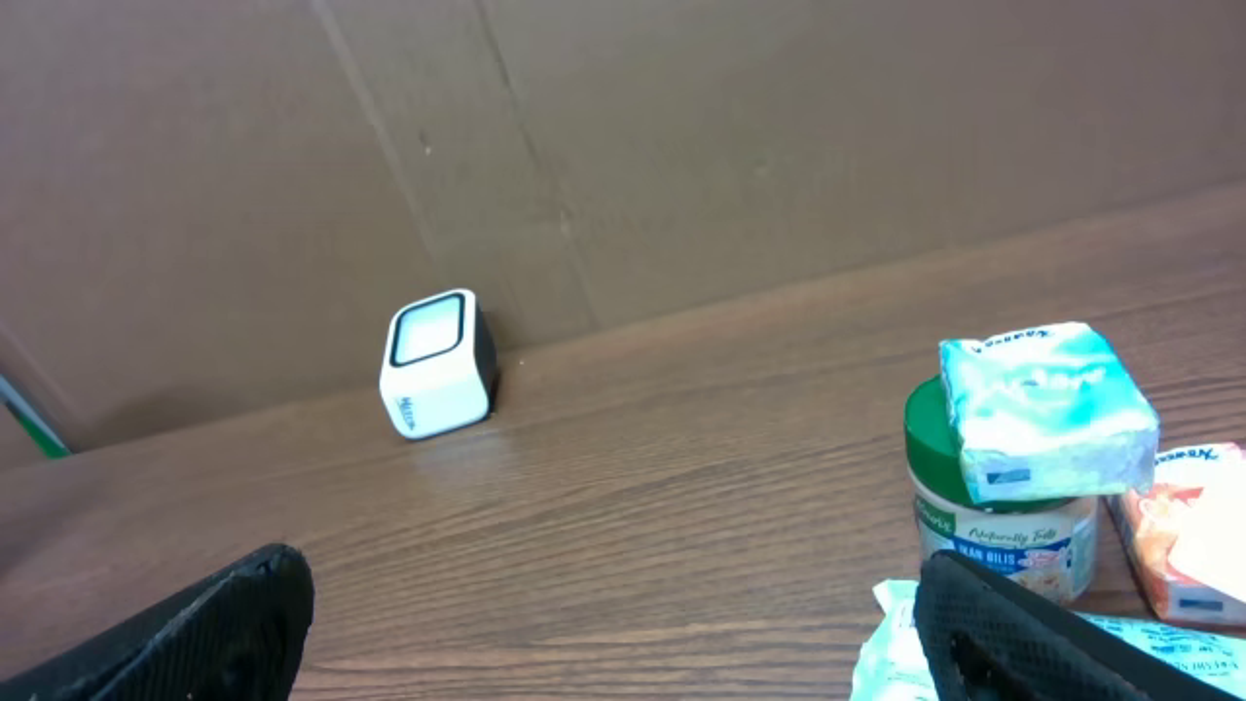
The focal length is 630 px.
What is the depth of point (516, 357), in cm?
65.6
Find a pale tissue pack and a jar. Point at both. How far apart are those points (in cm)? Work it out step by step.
Pale tissue pack: pixel (1048, 407), depth ≈ 20.0 cm
Jar: pixel (1032, 538), depth ≈ 21.6 cm
Difference in the image plane ≈ 4.7 cm
Depth difference = 21.6 - 20.0 = 1.6 cm
Total distance = √(difference in the image plane² + depth difference²) = √(4.7² + 1.6²) = 5.0 cm
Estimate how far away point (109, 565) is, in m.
0.540
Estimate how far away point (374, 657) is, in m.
0.350
